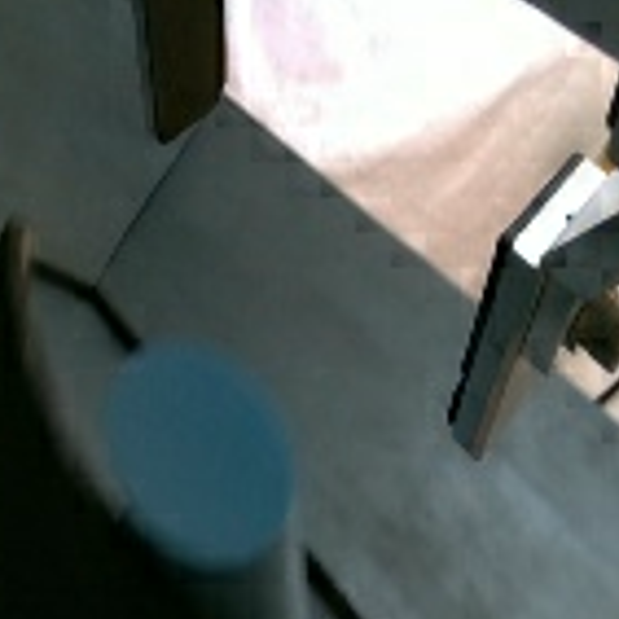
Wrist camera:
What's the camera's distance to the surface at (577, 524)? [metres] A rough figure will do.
About 0.38 metres from the camera.
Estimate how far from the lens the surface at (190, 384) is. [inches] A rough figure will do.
About 5 inches from the camera.
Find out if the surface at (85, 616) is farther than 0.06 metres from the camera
yes
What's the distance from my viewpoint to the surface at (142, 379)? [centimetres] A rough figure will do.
It's 13 centimetres away.
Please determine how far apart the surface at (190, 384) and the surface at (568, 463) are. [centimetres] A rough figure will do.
Best guess: 32 centimetres.
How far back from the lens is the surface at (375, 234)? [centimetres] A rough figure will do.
The surface at (375, 234) sits about 51 centimetres away.
